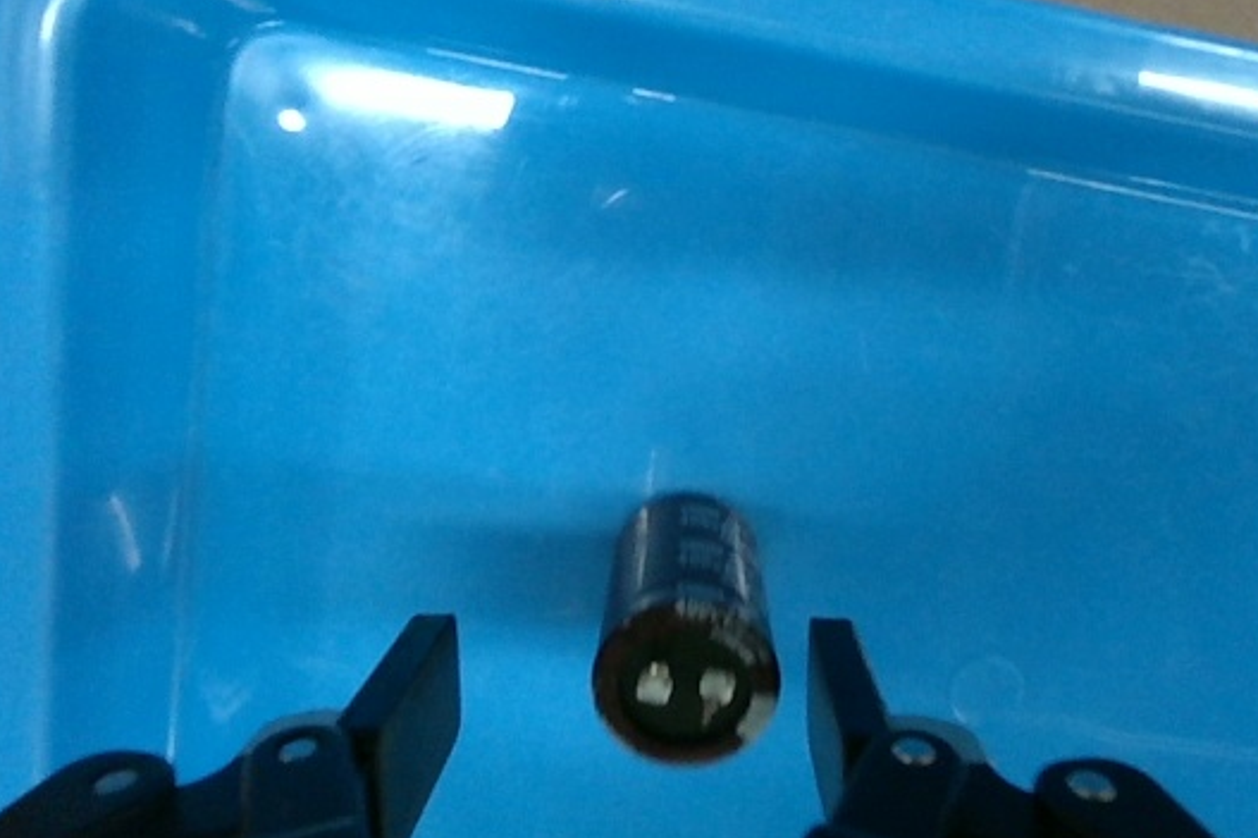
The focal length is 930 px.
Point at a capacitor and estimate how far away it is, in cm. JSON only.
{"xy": [686, 626], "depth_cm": 14.5}
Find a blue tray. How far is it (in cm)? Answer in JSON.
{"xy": [111, 239], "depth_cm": 15.7}
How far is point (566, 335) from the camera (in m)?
0.181
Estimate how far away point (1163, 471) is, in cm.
18.8
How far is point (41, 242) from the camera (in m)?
0.147
